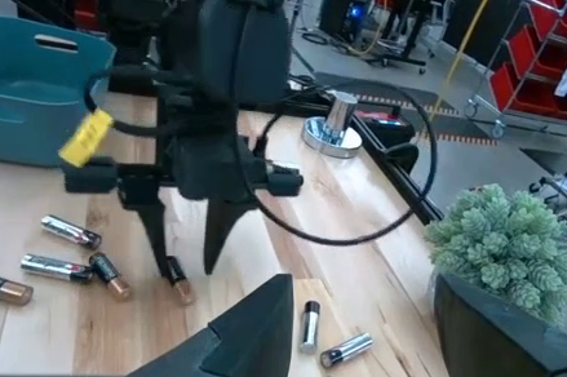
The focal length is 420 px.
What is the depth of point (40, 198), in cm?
39.0
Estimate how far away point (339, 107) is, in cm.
64.4
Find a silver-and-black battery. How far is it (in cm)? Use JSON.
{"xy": [311, 305], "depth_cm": 37.4}
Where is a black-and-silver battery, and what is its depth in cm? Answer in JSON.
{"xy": [355, 346], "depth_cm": 35.2}
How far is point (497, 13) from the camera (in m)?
4.037
